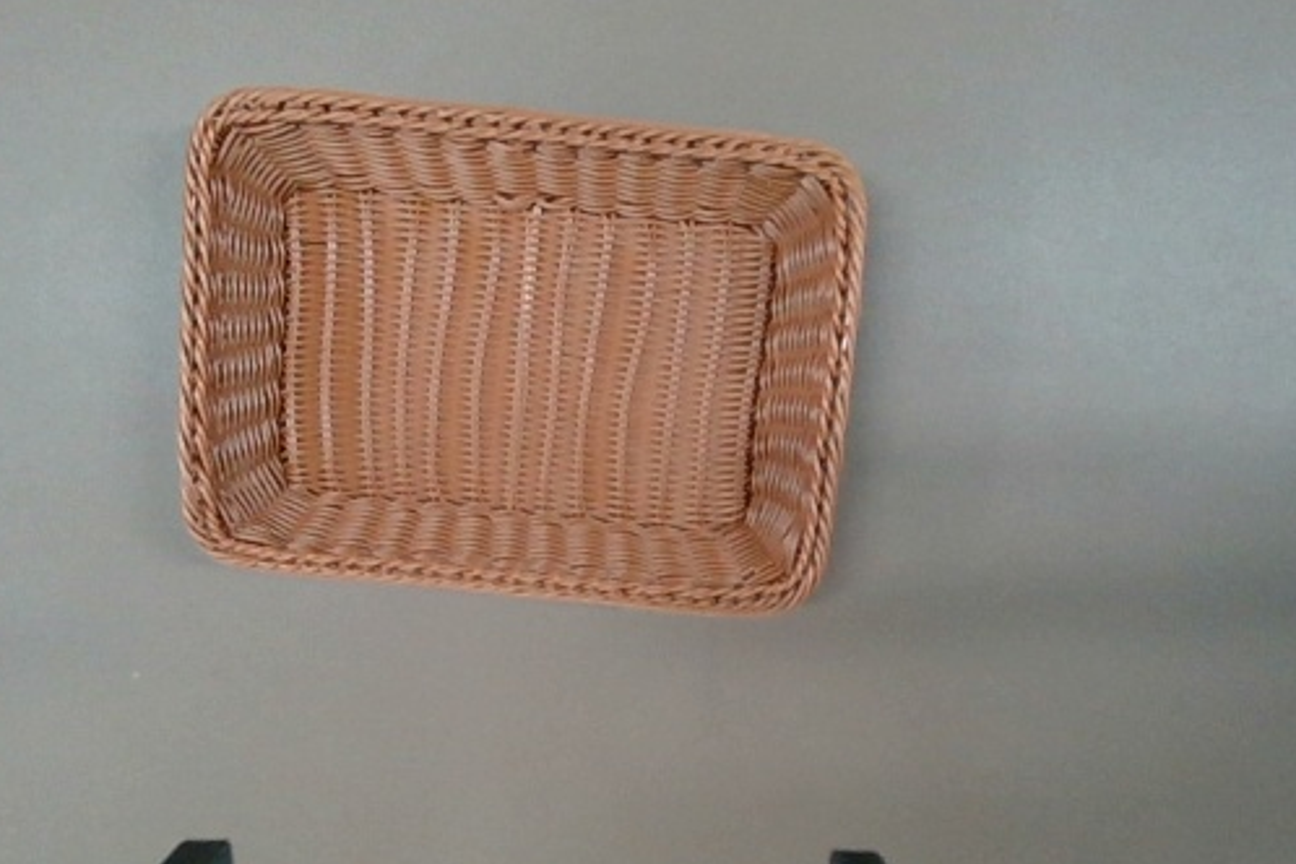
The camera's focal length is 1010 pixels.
Input: Let's figure out how wide the brown basket is. (in cm)
Output: 24.4 centimetres
Input: What's the span of the brown basket along its longest direction (cm)?
Output: 34.2 centimetres
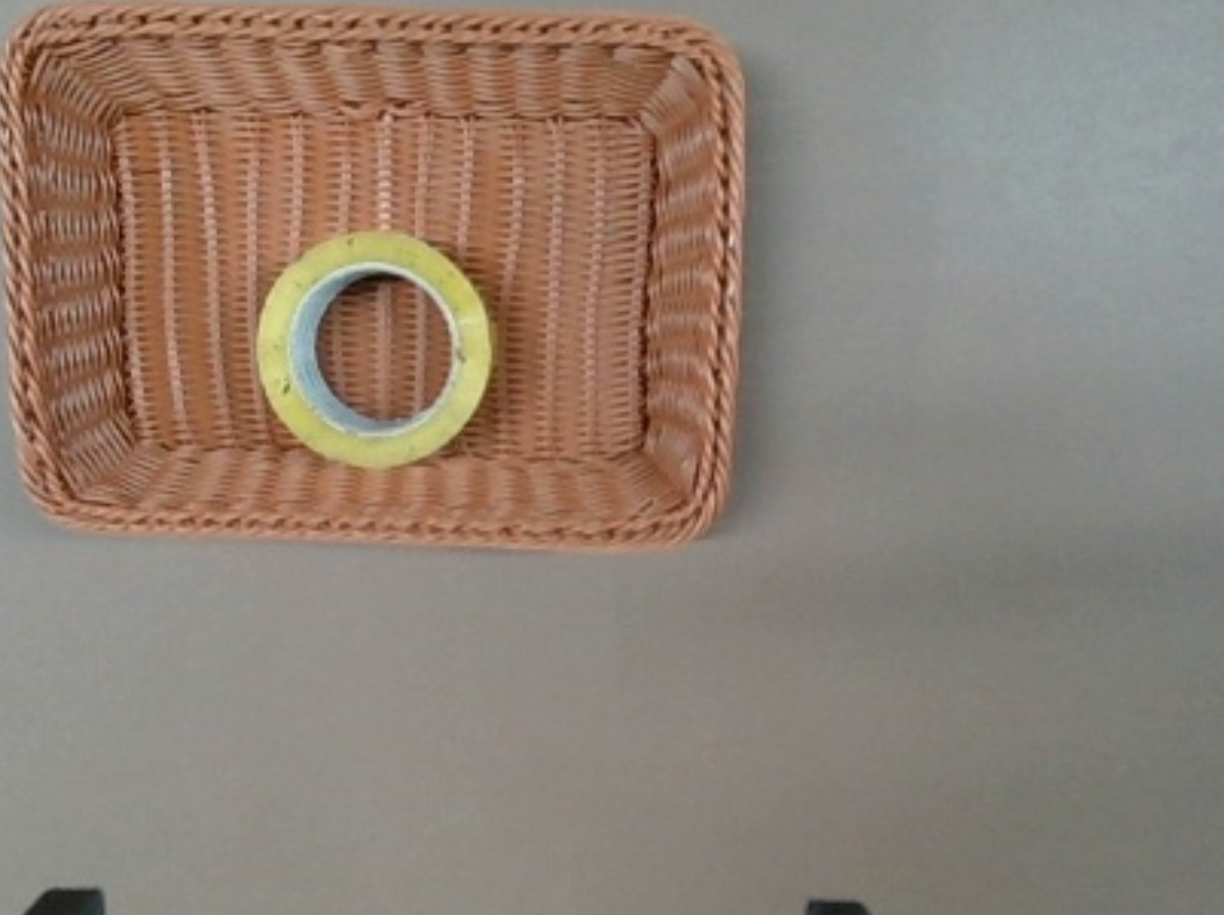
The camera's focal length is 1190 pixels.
Input: Let's figure out how wide the tape at (349, 437) is. (in cm)
Output: 11.1 centimetres
